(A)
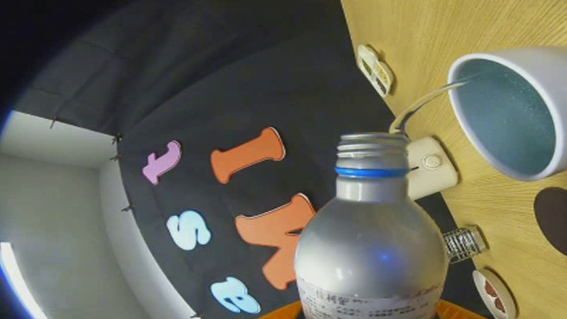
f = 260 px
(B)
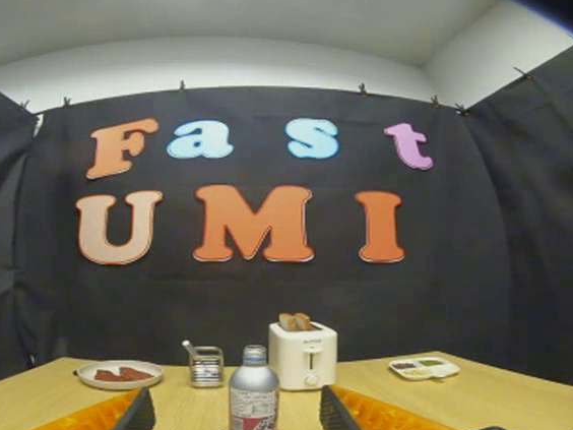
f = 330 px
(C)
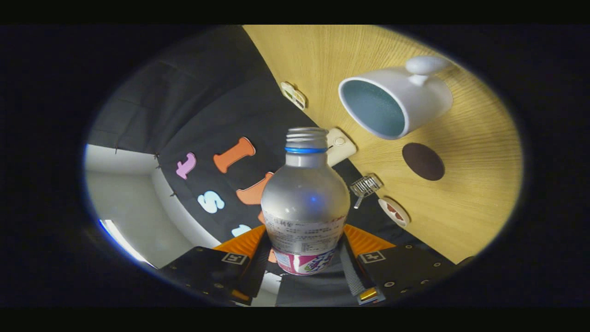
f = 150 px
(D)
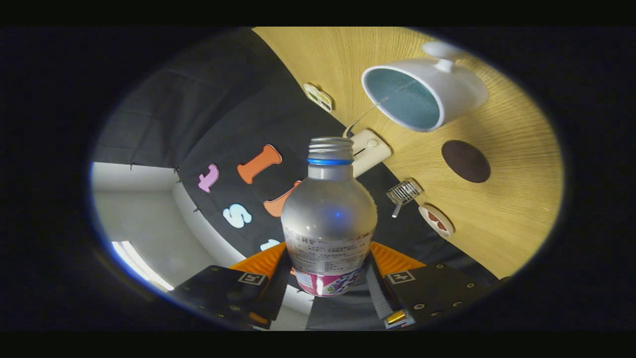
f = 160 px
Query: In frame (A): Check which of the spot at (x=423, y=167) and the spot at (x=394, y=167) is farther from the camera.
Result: Farther: the spot at (x=423, y=167)
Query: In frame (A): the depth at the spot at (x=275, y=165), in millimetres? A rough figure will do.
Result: Roughly 875 mm from the viewpoint.
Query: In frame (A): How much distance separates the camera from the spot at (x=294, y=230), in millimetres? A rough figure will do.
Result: 835 mm, roughly.
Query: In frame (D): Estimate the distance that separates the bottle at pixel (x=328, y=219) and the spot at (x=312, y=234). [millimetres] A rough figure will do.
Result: Estimated: 14 mm.
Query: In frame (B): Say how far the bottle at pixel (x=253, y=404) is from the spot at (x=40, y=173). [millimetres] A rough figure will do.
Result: My estimate is 1169 mm.
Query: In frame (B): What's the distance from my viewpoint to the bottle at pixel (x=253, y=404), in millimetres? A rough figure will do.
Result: Somewhere near 334 mm.
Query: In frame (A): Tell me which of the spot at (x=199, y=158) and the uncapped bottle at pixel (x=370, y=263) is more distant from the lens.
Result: the spot at (x=199, y=158)
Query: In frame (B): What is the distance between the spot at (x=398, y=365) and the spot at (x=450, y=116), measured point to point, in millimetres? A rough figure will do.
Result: Estimated: 1064 mm.
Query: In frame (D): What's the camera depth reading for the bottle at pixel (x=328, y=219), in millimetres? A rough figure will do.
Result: Approximately 86 mm.
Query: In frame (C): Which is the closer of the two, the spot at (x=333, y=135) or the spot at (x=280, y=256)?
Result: The spot at (x=280, y=256) is closer.
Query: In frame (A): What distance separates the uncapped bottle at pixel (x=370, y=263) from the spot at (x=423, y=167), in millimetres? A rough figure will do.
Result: It comes to 391 mm.
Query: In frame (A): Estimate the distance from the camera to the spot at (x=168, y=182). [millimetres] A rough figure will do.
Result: Depth: 1014 mm.
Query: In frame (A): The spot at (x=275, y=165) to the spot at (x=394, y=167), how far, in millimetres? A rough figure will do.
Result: I get 792 mm.
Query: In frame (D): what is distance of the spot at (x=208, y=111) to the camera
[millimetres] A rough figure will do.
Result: I'd say 687 mm.
